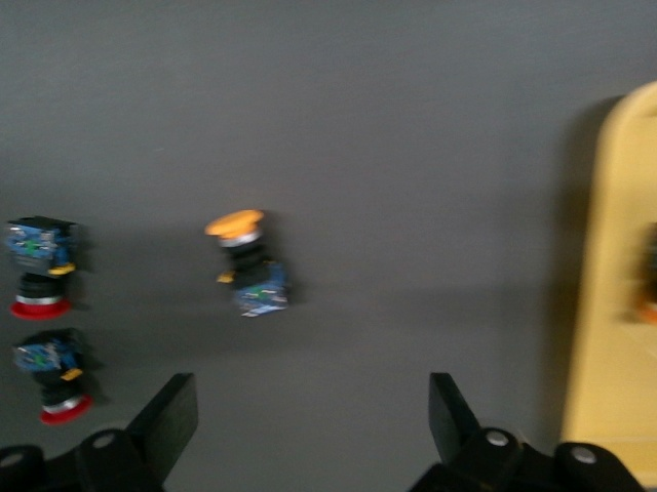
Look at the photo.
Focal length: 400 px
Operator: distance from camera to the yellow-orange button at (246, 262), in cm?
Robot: 30.1
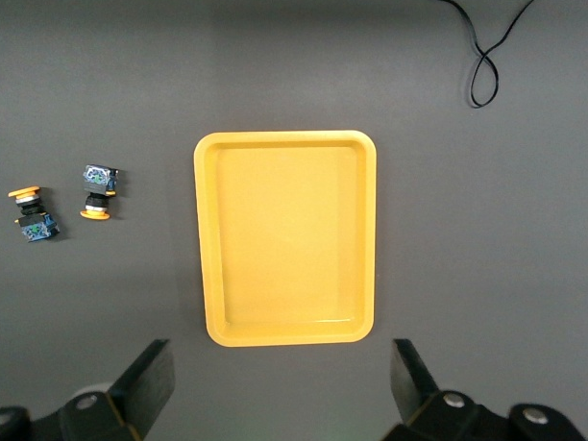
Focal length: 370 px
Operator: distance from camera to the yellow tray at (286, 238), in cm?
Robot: 59.0
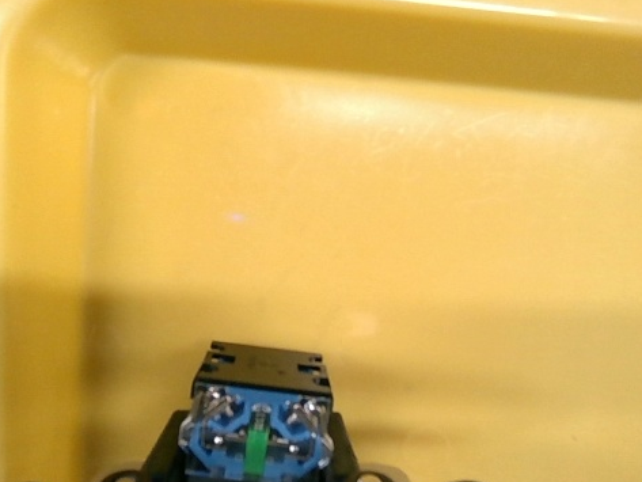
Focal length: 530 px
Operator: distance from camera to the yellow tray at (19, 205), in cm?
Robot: 11.7
